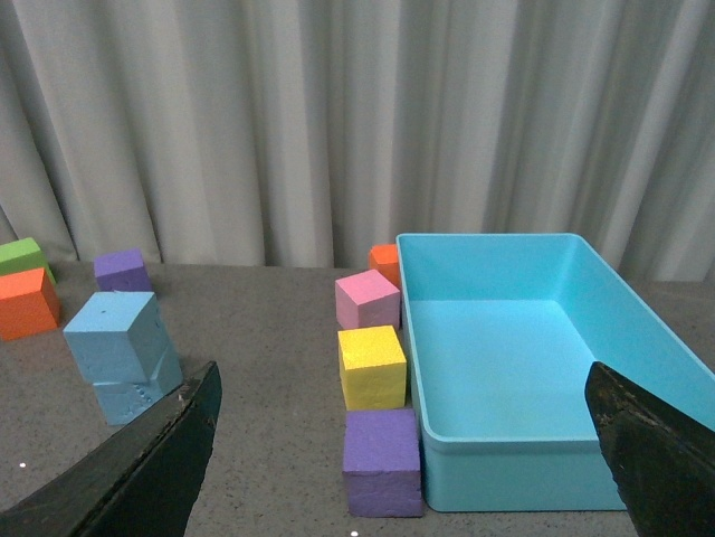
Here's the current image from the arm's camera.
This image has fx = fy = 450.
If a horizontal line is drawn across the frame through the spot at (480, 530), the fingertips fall above it.
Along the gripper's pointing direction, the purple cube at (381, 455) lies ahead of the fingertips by 14.8 centimeters.
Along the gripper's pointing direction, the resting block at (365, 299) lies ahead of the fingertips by 36.0 centimeters.
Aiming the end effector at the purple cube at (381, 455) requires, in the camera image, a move down.
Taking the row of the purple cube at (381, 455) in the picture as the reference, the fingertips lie above it.
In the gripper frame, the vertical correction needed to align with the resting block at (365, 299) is 21.6 centimeters down.
